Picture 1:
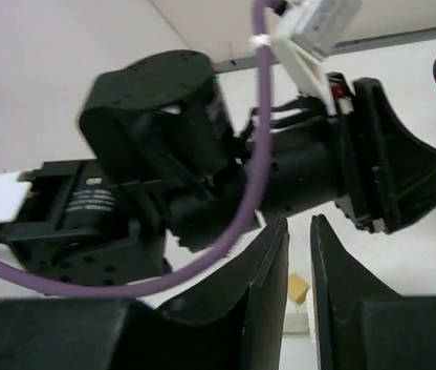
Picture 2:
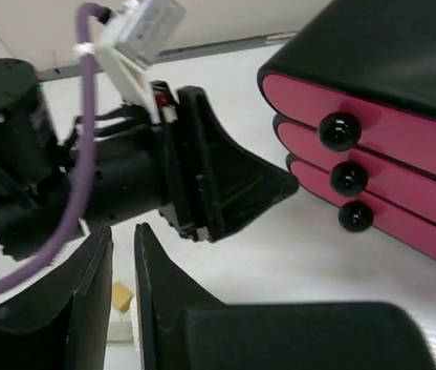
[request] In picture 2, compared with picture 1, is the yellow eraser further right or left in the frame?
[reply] Left
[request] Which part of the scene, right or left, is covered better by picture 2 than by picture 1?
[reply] Right
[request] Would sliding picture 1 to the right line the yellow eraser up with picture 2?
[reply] No
